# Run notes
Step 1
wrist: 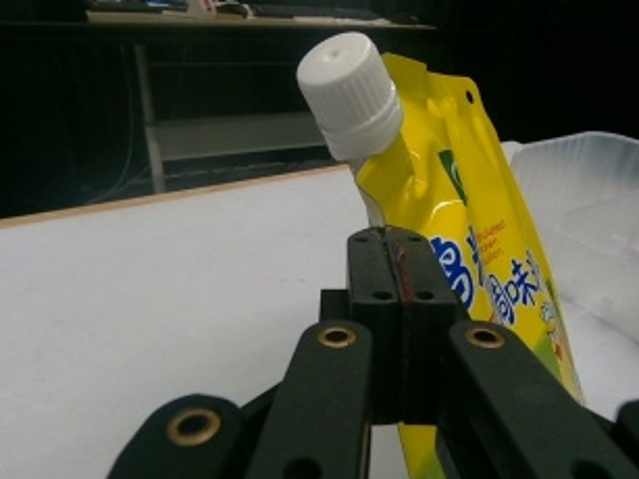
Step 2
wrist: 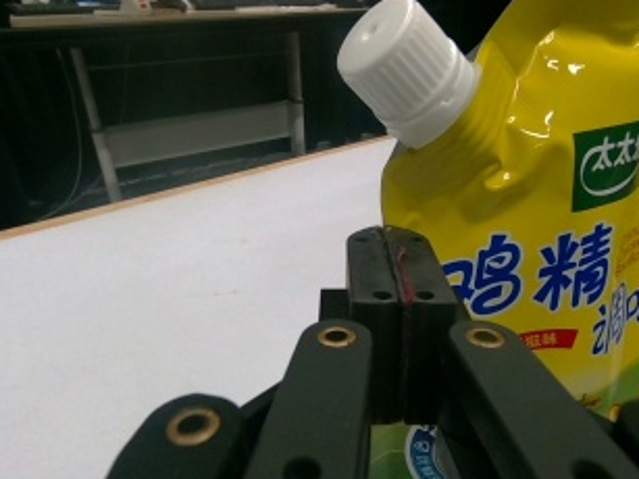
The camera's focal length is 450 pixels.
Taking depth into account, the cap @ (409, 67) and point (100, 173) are 171.8 cm apart.
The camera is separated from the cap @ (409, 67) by 9.1 cm.
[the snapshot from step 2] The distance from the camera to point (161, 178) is 170.2 cm.
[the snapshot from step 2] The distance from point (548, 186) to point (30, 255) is 40.2 cm.
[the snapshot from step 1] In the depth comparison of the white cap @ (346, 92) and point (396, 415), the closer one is point (396, 415).
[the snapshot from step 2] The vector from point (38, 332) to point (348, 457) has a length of 31.5 cm.
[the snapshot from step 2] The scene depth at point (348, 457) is 4.8 cm.
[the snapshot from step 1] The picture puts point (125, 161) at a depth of 165.4 cm.
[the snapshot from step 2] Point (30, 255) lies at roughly 37.9 cm from the camera.
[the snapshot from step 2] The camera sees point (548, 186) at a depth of 10.1 cm.
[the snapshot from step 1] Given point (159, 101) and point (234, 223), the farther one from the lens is point (159, 101).
